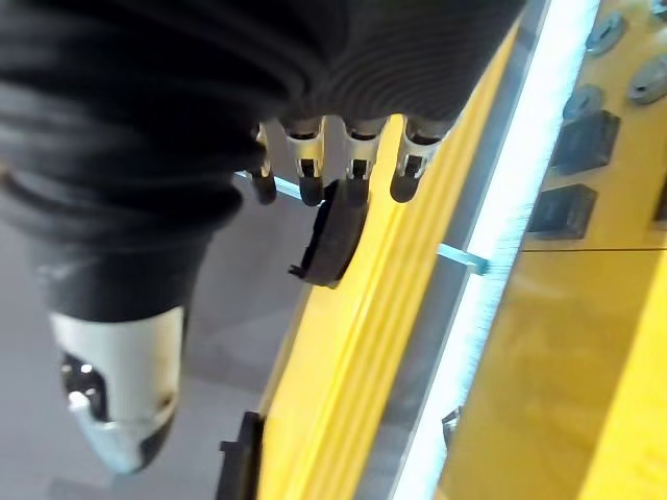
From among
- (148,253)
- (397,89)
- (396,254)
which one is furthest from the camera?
(396,254)

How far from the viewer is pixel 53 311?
6.4 cm

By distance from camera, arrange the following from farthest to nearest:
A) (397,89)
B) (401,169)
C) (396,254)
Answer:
(396,254)
(401,169)
(397,89)

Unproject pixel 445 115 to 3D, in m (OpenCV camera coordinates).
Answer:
(0.038, -0.044, 0.095)

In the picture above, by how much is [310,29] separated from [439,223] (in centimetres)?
27.5

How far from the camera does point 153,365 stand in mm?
72

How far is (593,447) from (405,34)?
21.9cm

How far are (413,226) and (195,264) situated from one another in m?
0.27

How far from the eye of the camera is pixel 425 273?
31.1 centimetres

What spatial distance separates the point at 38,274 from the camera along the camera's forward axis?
0.06 meters

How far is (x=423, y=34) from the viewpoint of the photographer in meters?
0.07

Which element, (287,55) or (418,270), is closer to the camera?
(287,55)

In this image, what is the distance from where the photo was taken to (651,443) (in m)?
0.16

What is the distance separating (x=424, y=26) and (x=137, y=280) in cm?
7.7

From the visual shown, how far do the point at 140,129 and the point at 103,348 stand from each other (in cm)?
4.3

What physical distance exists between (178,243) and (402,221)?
0.878 feet

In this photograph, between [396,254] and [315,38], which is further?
[396,254]

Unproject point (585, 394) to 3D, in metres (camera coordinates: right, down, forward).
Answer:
(0.151, 0.072, 0.183)

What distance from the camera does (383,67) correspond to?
0.254 ft

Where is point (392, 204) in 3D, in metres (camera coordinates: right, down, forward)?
(0.073, -0.060, 0.315)

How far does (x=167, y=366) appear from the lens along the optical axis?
0.251 ft

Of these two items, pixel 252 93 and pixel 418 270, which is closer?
pixel 252 93

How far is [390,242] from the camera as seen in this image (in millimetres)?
305
